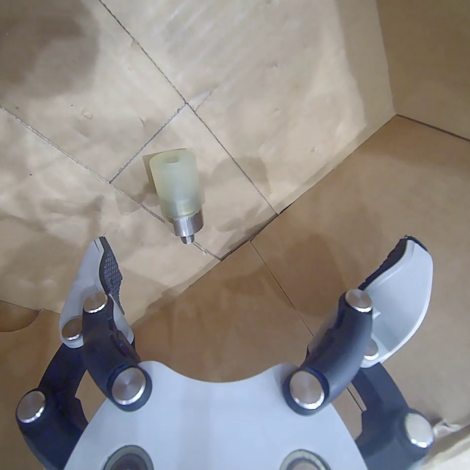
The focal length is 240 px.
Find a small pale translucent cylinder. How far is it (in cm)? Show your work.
Location: (176, 184)
Edge pixels: (158, 202), (202, 190)
Size in the image = √((202 - 158)² + (202 - 190)²) = 46 px
Actual size ≈ 2.6 cm
Depth = focal length · actual size / size in the image = 240 · 2.6 / 46 = 13.6 cm
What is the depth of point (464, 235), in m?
0.111
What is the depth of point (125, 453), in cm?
4.9
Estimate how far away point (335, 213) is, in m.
0.161
